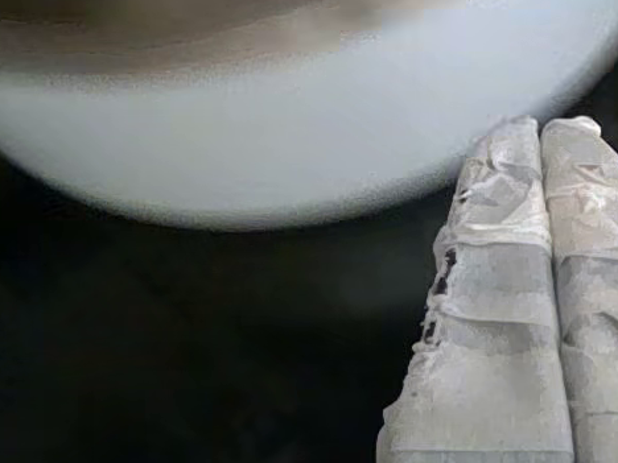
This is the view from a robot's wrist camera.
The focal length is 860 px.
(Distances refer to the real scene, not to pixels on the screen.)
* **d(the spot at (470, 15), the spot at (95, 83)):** 10.1 centimeters
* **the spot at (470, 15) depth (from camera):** 23.9 centimeters
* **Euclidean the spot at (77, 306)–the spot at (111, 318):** 1.4 centimeters
